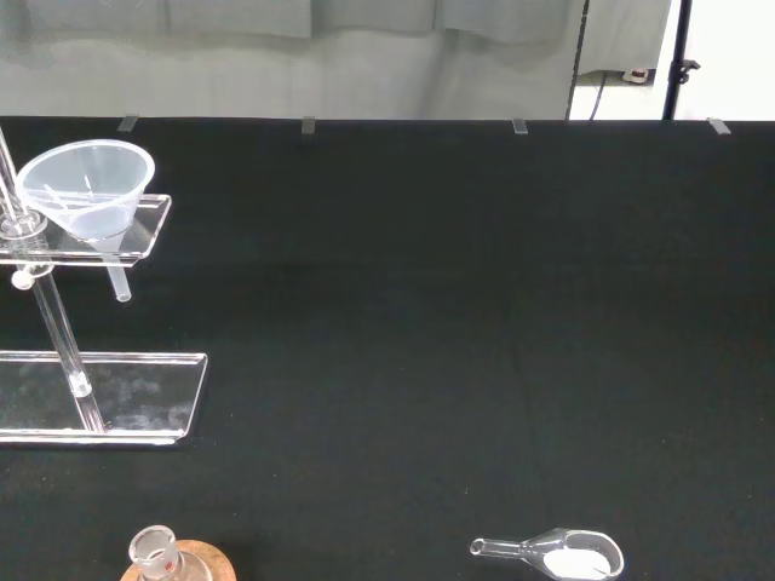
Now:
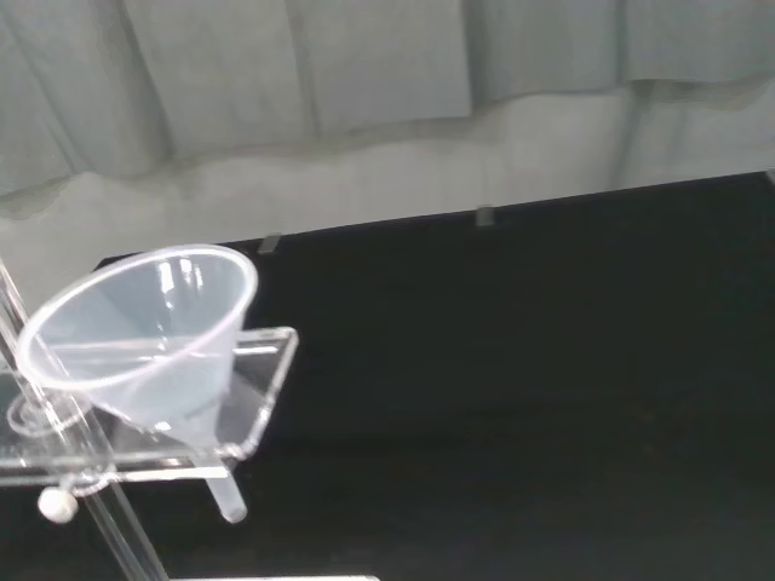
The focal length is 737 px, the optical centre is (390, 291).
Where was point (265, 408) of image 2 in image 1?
[154, 237]
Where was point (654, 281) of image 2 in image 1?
[417, 193]
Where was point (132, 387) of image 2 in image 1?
[82, 216]
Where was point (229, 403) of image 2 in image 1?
[130, 233]
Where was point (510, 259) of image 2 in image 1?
[323, 165]
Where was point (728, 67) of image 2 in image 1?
[514, 31]
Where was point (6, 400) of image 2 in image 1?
out of view
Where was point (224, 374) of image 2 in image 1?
[130, 217]
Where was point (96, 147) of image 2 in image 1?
out of view
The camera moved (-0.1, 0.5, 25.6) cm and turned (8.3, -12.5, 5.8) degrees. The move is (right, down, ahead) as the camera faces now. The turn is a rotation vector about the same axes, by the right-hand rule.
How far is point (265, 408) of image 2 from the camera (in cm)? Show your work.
In image 1: (154, 237)
Lens distortion: small
Corrected for the turn = (154, 237) rotated by (-8.3, 12.5, -5.8) degrees = (323, 359)
Disparity in x = 323 - 265 = 58 px
Pixels from centre = 323 - 390 = -67 px
Depth = (focal length × move right - pixels from centre × move ahead) / disparity = (737 × (-0.1) - (-67) × 25.6) / 58 = (-73.7 - (-1715.2)) / 58 = 1641.5 / 58 = 28.3 cm
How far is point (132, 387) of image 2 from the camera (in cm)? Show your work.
In image 1: (82, 216)
Lens distortion: small
Corrected for the turn = (82, 216) rotated by (-8.3, 12.5, -5.8) degrees = (258, 346)
Disparity in x = 258 - 132 = 126 px
Pixels from centre = 258 - 390 = -132 px
Depth = (focal length × move right - pixels from centre × move ahead) / disparity = (737 × (-0.1) - (-132) × 25.6) / 126 = (-73.7 - (-3379.2)) / 126 = 3305.5 / 126 = 26.2 cm
